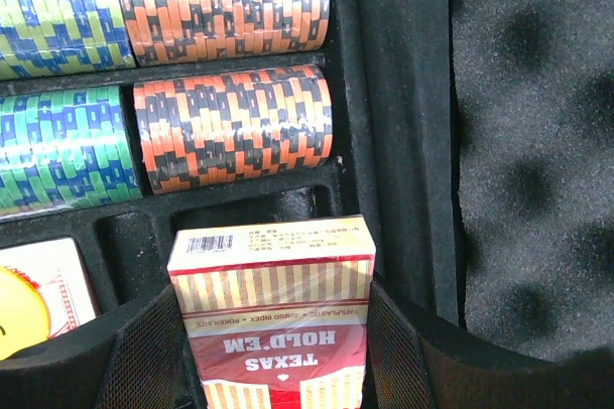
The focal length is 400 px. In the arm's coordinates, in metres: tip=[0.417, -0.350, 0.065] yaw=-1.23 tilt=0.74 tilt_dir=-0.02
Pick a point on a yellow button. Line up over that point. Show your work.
Yellow button: at (7, 309)
Where the gripper would land: (276, 279)
Offset right in the picture ≈ -0.094 m
Offset up in the picture ≈ -0.008 m
Picture right, in the arm's axes = (cos(yaw), sin(yaw)) = (cos(-1.23), sin(-1.23)) = (0.334, -0.942)
Picture up, in the arm's axes = (-sin(yaw), cos(yaw)) = (0.942, 0.334)
Move = offset right · picture right + offset up · picture up = -0.094 · (0.334, -0.942) + (-0.008) · (0.942, 0.334) = (-0.039, 0.086) m
Goal = tip + move = (0.417, -0.350) + (-0.039, 0.086) = (0.378, -0.264) m
Distance to move = √((-0.039)² + 0.086²) = 0.094 m
Lined up already (within 0.02 m)? 0.094 ≥ 0.02, so no
